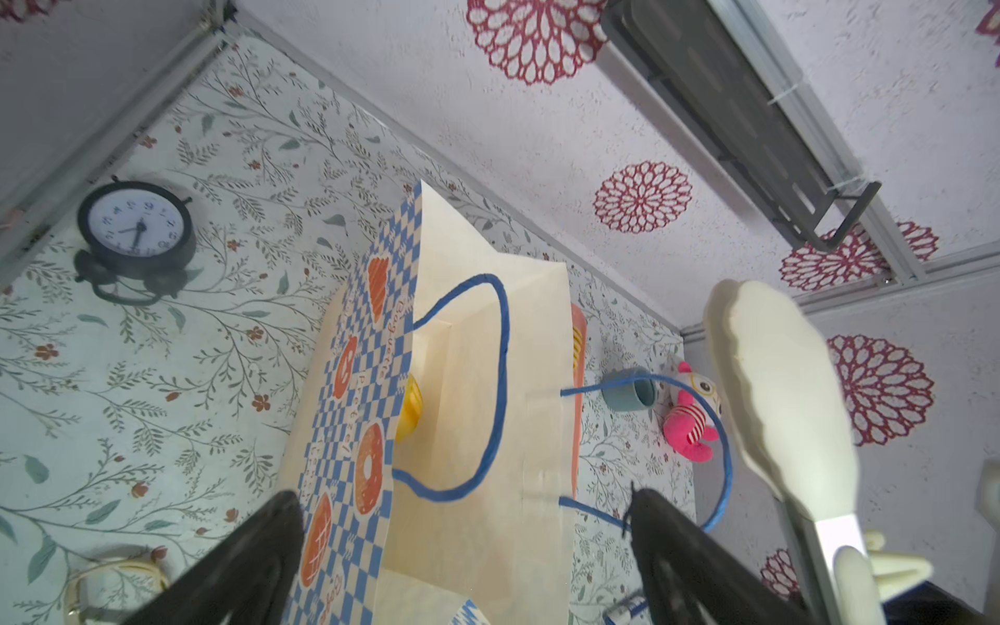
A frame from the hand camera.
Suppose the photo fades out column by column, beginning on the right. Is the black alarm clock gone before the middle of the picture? No
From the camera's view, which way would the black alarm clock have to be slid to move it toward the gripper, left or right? Right
